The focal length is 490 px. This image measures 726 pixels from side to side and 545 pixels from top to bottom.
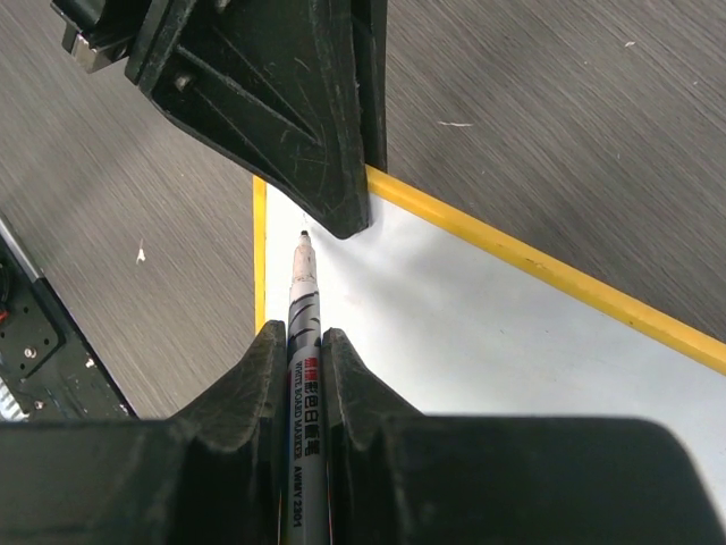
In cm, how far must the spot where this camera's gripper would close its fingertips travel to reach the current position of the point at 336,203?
4.5

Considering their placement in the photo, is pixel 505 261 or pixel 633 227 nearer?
pixel 505 261

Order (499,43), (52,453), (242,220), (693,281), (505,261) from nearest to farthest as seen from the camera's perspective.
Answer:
(52,453) → (505,261) → (693,281) → (499,43) → (242,220)

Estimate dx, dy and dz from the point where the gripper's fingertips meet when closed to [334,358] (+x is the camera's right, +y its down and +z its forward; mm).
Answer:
(11, 0, -36)

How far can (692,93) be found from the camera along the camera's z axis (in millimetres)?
345

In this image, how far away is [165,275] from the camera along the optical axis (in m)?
0.429

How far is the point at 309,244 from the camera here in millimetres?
176

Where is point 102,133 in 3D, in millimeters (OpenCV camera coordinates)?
(-247, -132, 443)

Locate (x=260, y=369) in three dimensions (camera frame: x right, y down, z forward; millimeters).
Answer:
(-22, 21, 104)

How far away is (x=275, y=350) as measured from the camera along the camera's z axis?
11.7 cm

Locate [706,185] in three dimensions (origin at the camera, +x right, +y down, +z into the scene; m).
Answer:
(0.224, -0.057, 0.343)

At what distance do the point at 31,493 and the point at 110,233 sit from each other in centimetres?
46.8

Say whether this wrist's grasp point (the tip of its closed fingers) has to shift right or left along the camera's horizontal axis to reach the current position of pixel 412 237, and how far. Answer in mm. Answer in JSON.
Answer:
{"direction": "right", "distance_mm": 34}

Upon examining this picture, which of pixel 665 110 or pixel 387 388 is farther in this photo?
pixel 665 110

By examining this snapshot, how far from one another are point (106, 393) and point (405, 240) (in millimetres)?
394

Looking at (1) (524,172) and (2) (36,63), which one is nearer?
(1) (524,172)

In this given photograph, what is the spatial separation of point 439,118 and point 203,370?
11.27 inches

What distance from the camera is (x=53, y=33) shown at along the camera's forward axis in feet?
1.494

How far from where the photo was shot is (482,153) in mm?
372

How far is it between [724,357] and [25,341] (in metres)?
0.532

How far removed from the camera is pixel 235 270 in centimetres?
41.3

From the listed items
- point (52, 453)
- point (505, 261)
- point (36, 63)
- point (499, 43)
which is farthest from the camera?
point (36, 63)

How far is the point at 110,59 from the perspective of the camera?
0.129m

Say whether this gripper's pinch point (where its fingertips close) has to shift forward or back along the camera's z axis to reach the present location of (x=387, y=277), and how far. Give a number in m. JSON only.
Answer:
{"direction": "forward", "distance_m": 0.039}

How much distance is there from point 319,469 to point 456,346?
0.108 metres

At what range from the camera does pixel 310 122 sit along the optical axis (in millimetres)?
143

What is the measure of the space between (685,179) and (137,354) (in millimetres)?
452
